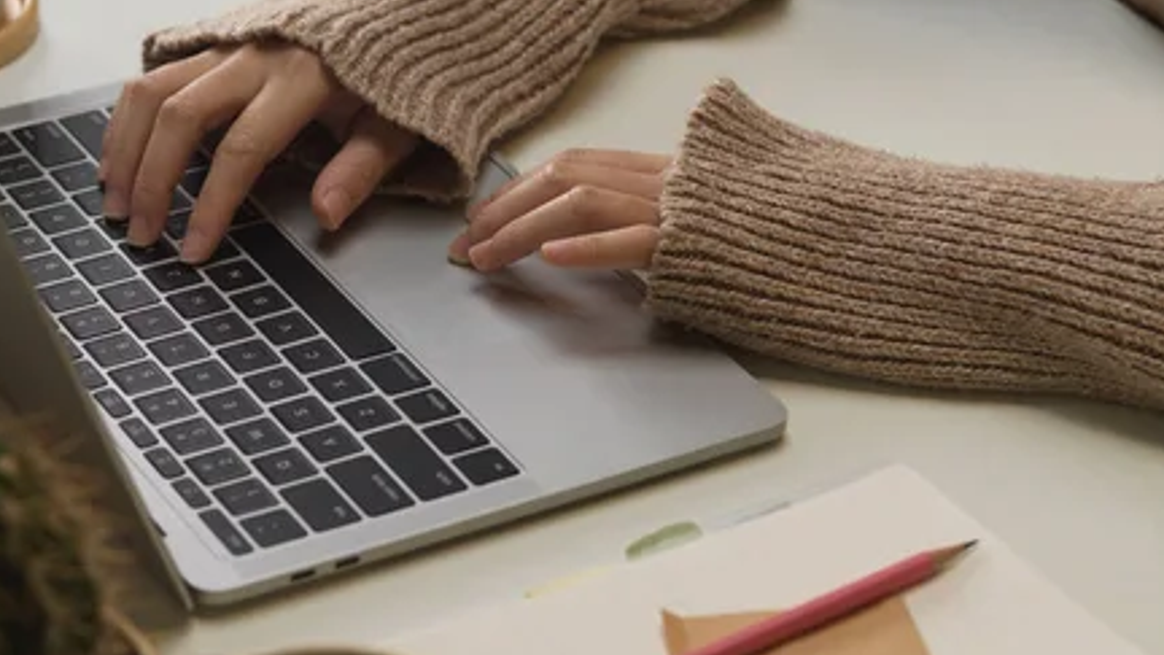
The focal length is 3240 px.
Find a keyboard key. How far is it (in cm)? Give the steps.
Position in the image: (313, 292)
Endpoints: (243, 227), (378, 354)
Span in pixels = √((378 − 243)² + (354 − 227)²) = 185 px
Real span ≈ 7.1 cm
Distance from the camera = focal length × real span / span in pixels = 3240 × 7.1 / 185 = 124.3 cm
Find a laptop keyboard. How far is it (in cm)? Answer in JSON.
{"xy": [227, 354], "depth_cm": 121.3}
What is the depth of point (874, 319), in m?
1.227
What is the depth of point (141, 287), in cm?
125.4
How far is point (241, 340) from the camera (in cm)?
122.1
